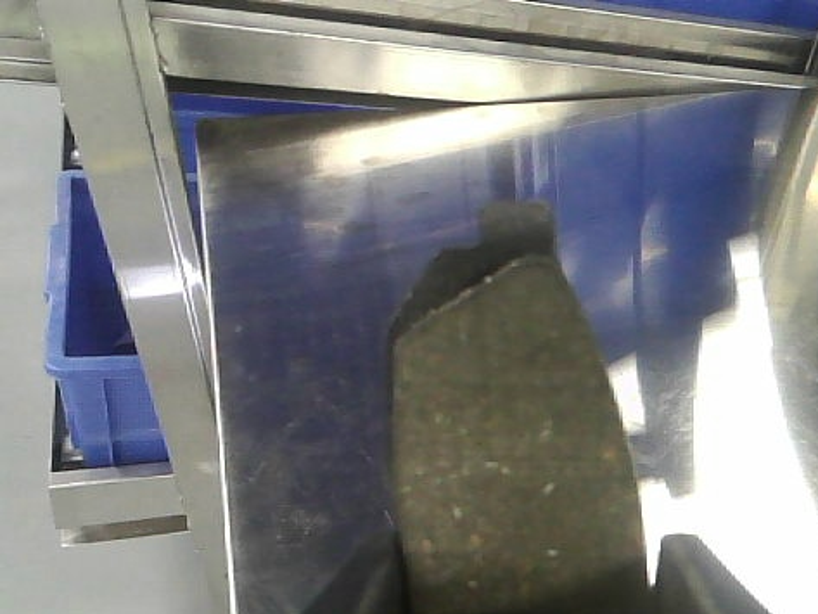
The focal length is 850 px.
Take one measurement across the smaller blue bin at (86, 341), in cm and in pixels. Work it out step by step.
Actual size ≈ 28.3 cm
Opposite edges: (53, 228), (123, 464)
Apparent size = √((123 − 53)² + (464 − 228)²) = 246 px
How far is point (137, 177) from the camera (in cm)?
62.5
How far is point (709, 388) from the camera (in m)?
0.475
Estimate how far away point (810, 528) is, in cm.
41.2
